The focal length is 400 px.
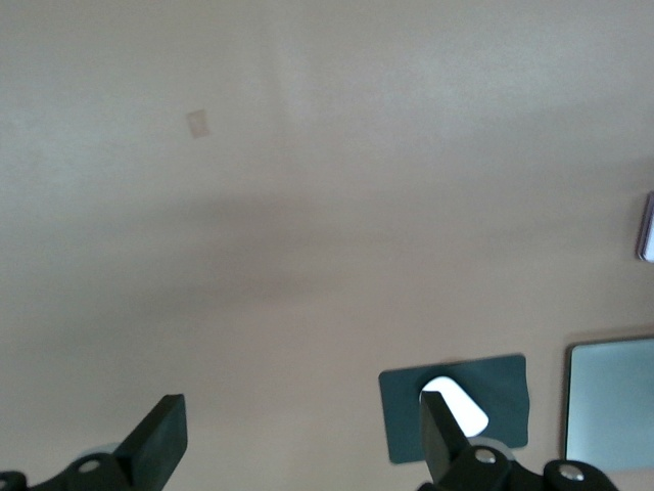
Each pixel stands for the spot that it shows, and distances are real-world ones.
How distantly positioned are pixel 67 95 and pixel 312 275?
35.3cm

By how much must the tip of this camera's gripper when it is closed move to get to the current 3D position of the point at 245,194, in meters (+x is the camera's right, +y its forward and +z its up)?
(-0.092, 0.318, 0.129)

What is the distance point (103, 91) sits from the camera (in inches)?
17.68

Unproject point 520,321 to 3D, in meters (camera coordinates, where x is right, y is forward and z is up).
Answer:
(0.255, 0.529, -0.096)

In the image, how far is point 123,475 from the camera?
100mm

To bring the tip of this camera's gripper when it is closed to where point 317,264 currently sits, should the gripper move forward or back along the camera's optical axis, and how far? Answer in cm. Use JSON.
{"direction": "forward", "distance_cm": 34.2}

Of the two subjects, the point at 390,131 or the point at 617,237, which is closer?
the point at 390,131

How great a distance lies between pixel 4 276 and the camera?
1.667 feet

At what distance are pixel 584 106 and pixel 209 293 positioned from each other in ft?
1.67

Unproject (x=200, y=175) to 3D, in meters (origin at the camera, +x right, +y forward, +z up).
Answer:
(-0.156, 0.476, 0.090)

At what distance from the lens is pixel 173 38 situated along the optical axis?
43.4cm

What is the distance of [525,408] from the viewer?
56.3 cm

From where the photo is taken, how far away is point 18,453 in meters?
0.58

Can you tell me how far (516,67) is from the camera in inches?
17.53

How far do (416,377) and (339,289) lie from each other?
0.17 metres

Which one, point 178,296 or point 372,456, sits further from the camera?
point 372,456

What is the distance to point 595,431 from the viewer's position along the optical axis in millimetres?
567

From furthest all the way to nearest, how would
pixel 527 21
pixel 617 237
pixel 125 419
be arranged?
pixel 125 419 > pixel 617 237 > pixel 527 21

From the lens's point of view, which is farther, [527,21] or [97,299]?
[97,299]

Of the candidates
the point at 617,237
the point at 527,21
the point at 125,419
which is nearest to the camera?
the point at 527,21

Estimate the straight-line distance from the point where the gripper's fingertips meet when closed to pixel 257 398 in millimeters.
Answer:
431

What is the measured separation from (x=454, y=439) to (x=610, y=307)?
0.53 metres

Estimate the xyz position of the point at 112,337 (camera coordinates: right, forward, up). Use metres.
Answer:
(-0.294, 0.532, -0.118)

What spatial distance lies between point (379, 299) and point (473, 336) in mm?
140

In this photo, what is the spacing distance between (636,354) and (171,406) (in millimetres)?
624

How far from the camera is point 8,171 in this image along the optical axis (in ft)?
1.55

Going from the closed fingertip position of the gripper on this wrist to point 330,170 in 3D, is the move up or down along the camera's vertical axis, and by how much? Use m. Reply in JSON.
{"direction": "up", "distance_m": 0.158}
